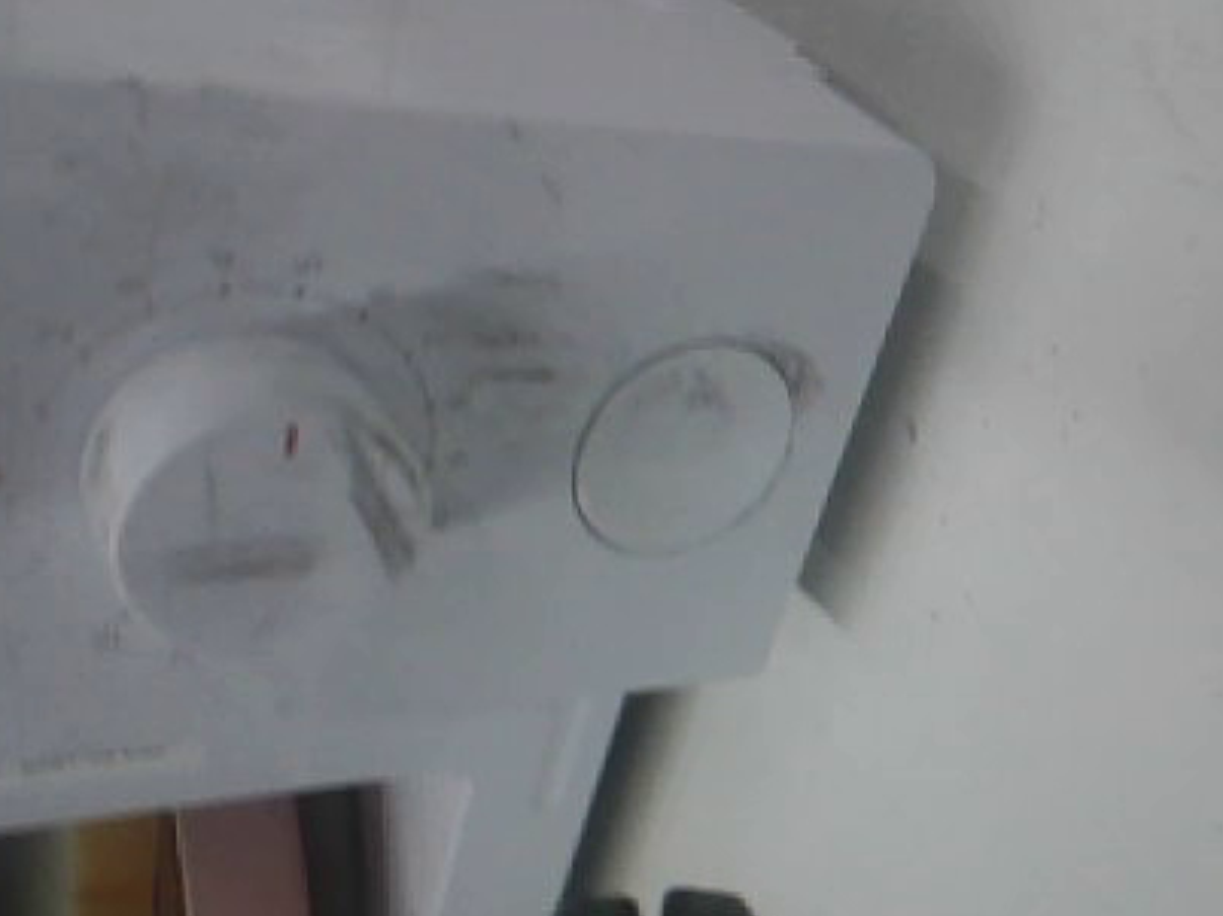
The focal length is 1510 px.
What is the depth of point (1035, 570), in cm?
22.1
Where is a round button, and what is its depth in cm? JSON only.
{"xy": [682, 451], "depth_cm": 21.4}
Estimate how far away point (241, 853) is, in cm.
32.4
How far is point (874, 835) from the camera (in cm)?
25.9
